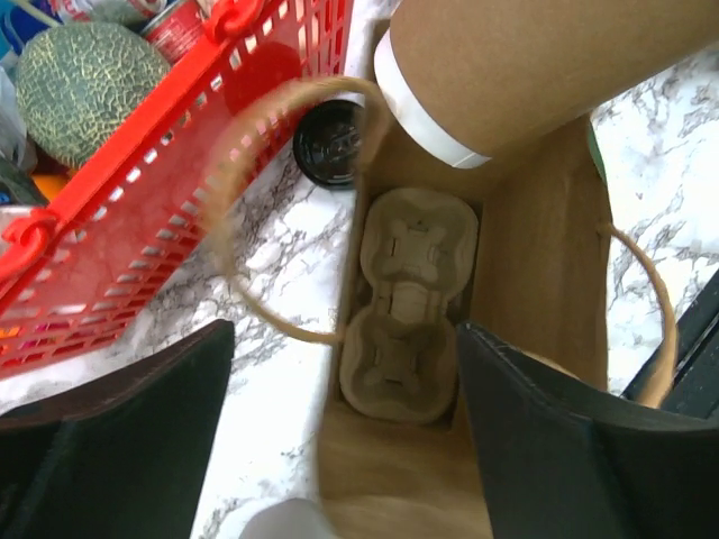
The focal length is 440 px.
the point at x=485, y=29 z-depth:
12cm
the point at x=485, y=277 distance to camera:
38cm
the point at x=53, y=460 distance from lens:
6cm
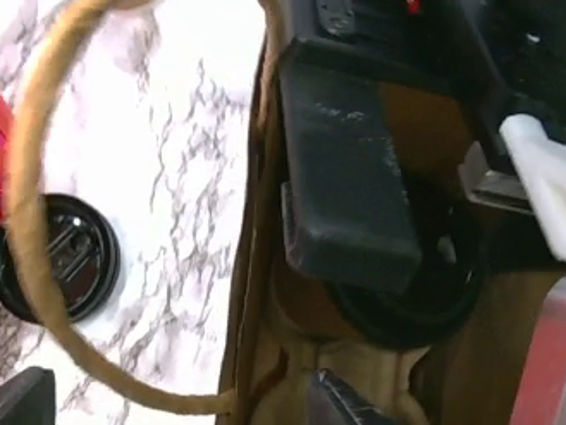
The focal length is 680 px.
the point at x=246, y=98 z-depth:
50cm
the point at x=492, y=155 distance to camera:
12cm
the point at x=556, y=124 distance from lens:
12cm
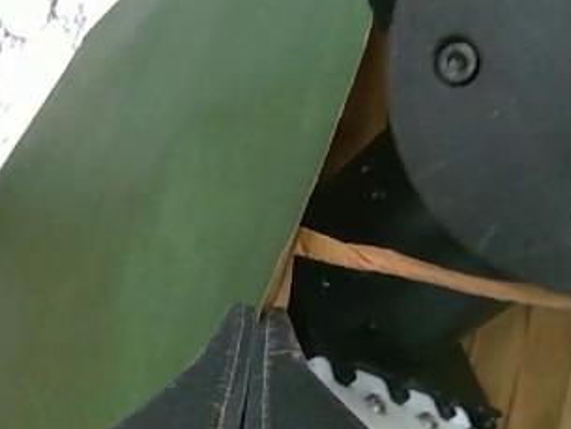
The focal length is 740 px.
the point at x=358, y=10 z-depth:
16cm
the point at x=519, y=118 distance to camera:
9cm
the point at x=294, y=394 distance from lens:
10cm
